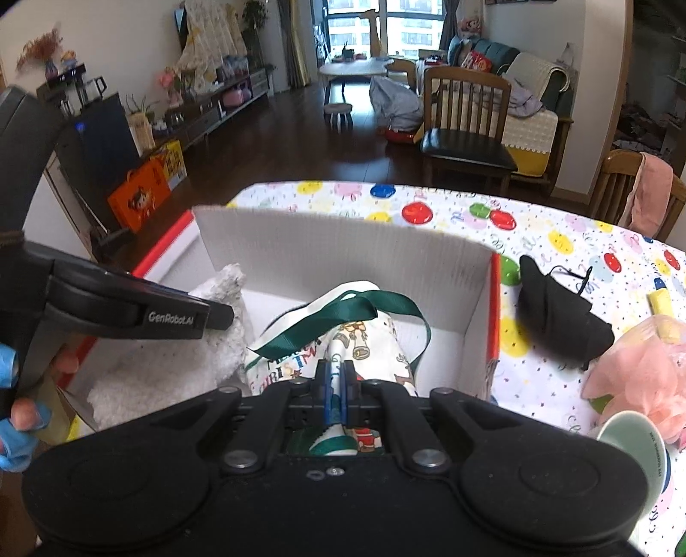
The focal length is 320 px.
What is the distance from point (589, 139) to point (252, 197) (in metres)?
1.987

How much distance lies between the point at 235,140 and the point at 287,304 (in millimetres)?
2810

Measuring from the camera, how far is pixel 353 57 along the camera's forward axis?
2.984 meters

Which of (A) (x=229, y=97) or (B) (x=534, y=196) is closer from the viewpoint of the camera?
(B) (x=534, y=196)

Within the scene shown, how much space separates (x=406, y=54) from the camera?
343.6 centimetres

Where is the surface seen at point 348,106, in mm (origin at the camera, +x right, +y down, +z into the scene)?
(108, -1643, 2485)

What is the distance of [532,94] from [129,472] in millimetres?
1945

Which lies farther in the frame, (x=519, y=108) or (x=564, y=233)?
(x=519, y=108)

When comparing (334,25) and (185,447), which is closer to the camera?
(185,447)

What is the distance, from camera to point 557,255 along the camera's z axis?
1.130 feet

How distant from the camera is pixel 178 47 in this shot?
2.071 metres

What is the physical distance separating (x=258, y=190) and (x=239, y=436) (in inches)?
18.85

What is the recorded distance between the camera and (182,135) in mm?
2149

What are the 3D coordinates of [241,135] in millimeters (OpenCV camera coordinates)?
(-896, -1478, 2663)

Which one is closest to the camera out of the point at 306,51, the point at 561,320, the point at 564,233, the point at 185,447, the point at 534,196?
the point at 185,447

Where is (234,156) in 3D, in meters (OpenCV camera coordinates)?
(-0.825, -1.100, 2.331)

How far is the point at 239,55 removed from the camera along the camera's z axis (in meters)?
2.840

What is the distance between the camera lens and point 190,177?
218.2 centimetres

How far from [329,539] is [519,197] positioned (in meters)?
1.982

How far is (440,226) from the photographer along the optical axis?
1.291ft

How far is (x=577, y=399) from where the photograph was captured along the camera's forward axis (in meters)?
0.223

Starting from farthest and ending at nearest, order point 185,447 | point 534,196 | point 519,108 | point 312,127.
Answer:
point 312,127
point 534,196
point 519,108
point 185,447

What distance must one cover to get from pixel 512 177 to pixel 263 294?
5.736 feet
